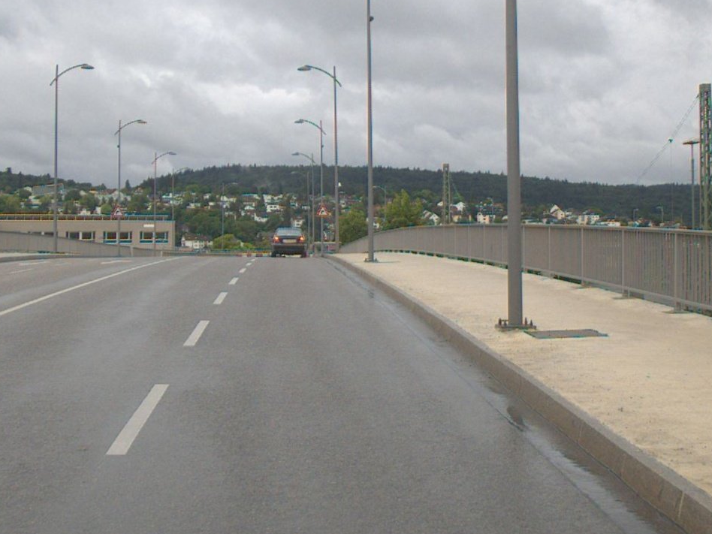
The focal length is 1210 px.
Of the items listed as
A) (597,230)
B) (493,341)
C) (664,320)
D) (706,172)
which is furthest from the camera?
(706,172)

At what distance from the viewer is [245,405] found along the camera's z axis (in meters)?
8.00

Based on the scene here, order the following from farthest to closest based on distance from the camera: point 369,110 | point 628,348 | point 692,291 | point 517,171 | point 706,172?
point 706,172, point 369,110, point 692,291, point 517,171, point 628,348

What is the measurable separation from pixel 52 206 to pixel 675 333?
162 ft

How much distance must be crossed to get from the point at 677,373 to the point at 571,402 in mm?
774

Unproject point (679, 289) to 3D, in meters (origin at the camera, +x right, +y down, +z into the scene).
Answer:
(4.04, 0.26, 15.35)

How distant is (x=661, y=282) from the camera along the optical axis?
16399 millimetres

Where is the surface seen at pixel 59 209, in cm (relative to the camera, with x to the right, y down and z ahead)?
(-1412, -258, 5735)

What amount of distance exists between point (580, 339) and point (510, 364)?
844 millimetres

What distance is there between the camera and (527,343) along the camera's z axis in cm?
1094

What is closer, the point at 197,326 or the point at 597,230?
the point at 197,326

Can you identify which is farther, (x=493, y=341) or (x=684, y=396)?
(x=493, y=341)

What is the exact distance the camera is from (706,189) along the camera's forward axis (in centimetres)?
4979

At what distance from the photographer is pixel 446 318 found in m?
15.1

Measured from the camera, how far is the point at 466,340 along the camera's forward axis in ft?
43.2

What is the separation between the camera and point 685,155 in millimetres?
61543

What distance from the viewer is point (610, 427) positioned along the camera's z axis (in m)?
7.31

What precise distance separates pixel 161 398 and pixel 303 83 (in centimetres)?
5068

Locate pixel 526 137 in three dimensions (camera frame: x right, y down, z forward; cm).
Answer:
(194, -141, 1382)

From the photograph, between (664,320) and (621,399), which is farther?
(664,320)

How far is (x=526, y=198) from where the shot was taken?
1398cm

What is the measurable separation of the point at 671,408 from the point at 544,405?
48.6 inches

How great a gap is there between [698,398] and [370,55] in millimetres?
29777
